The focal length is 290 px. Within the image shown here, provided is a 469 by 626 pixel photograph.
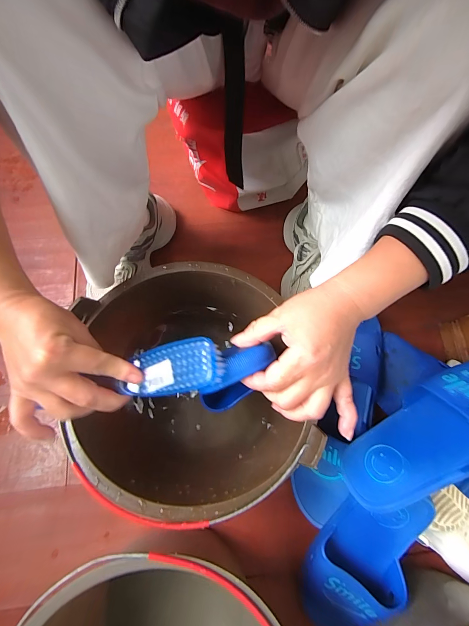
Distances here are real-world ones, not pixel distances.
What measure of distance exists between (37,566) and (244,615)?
31.8 centimetres

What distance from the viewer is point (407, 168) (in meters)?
0.232

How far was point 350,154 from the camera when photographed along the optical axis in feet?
0.864

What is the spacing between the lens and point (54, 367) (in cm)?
21.4

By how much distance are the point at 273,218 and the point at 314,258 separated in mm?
182

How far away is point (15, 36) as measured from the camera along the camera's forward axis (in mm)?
179

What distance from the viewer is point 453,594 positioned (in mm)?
394

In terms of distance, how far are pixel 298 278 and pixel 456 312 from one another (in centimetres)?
29.7

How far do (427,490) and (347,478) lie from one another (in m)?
0.084

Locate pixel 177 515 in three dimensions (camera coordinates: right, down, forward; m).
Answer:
(-0.057, 0.203, 0.289)

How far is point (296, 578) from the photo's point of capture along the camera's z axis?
0.440 meters

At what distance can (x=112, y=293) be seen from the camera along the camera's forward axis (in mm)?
353

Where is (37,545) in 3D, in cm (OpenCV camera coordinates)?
(-30.7, 36.3, 45.0)

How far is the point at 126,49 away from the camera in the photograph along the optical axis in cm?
21.6

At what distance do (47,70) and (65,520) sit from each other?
0.585 metres

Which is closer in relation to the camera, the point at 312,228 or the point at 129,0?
the point at 129,0

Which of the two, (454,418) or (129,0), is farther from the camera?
(454,418)

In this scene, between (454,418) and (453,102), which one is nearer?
(453,102)

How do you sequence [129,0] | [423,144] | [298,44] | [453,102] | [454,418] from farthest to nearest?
1. [454,418]
2. [298,44]
3. [423,144]
4. [453,102]
5. [129,0]

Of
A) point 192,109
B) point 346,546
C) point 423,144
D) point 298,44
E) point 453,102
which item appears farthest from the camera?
point 192,109

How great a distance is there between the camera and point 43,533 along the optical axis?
0.458m

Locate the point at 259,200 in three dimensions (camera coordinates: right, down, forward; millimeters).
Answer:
(53, -241, 618)

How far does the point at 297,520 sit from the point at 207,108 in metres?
0.677
